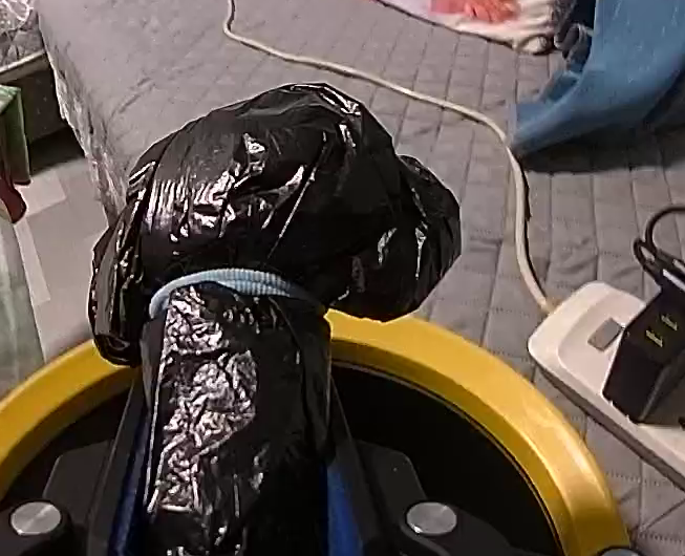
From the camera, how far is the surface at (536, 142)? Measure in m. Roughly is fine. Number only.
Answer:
0.51
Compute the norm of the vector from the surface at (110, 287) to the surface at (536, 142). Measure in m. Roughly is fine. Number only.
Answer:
0.46
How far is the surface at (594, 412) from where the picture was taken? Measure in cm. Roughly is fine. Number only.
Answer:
35
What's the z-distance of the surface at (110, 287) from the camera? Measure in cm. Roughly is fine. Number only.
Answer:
12
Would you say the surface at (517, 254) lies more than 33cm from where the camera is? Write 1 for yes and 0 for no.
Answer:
1
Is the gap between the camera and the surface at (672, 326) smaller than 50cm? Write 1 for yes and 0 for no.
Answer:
1
